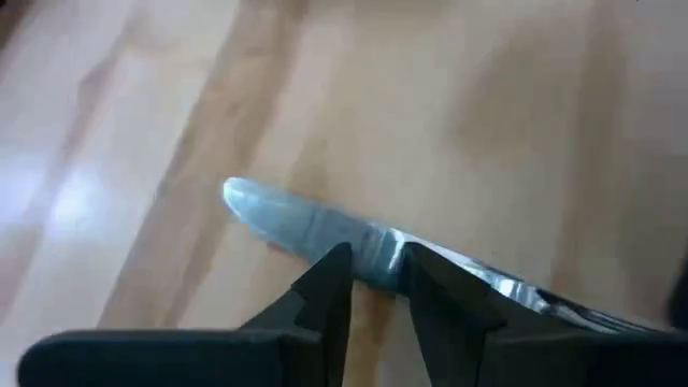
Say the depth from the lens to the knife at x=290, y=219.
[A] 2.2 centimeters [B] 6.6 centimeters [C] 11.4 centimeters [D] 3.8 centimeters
[C]

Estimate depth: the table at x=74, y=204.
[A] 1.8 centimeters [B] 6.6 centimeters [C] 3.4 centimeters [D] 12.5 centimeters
[D]

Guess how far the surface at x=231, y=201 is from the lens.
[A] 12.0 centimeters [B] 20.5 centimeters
[A]

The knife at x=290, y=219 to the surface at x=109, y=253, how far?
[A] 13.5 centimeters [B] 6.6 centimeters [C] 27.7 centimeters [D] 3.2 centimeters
[B]

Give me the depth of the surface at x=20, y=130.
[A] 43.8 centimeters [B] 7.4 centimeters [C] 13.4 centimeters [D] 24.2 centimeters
[C]

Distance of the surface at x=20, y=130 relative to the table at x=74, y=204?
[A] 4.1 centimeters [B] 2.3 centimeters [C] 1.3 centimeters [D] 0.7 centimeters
[A]

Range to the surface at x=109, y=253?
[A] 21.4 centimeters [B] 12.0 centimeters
[B]

